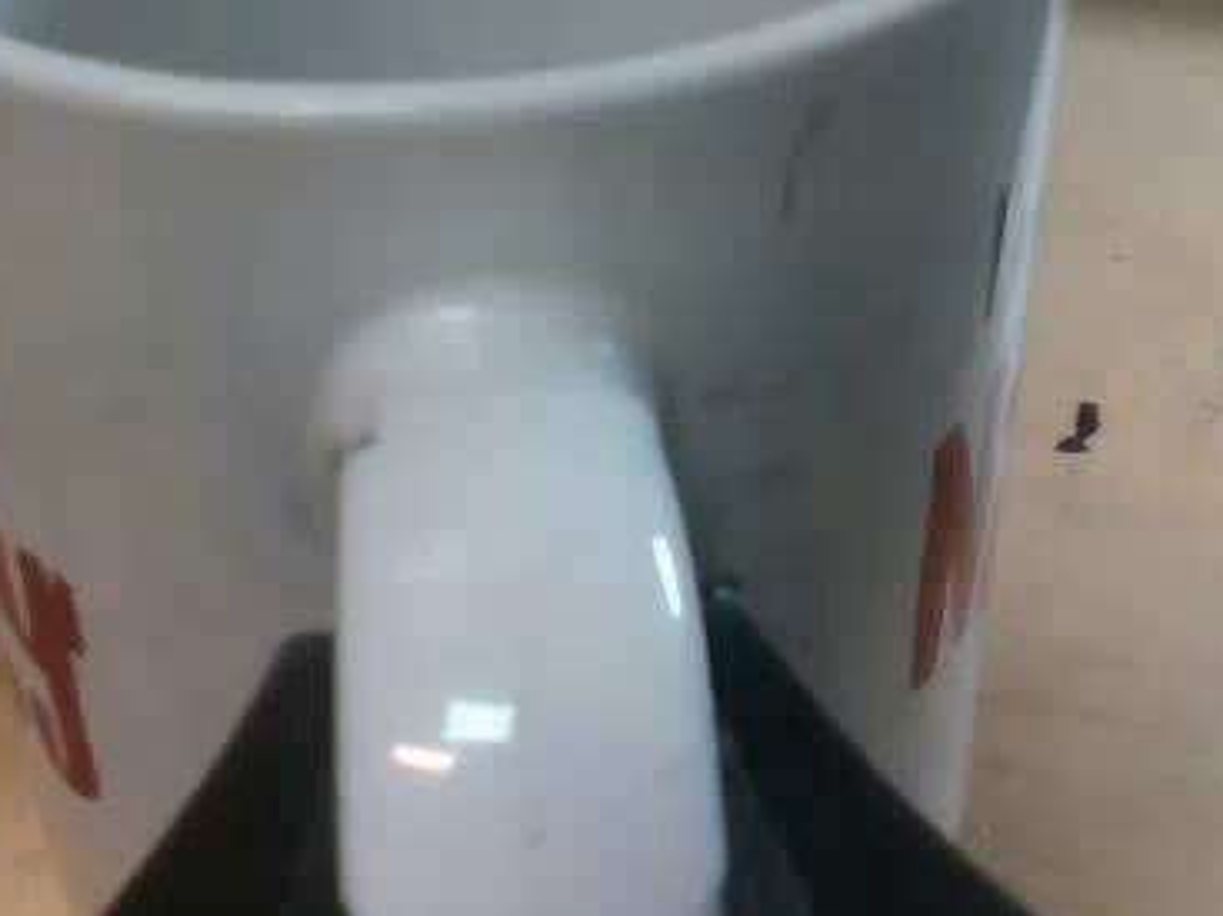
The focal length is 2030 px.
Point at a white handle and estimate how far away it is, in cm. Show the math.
Location: (531, 854)
Edge pixels: (337, 686), (704, 672)
Apparent size = sqrt((704 - 337)**2 + (686 - 672)**2) = 367 px
Real size ~ 1.6 cm
Depth = focal length * real size / apparent size = 2030 * 1.6 / 367 = 8.9 cm
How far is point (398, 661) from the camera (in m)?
0.09
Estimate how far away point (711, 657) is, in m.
0.10
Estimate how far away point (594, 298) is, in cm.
10.8
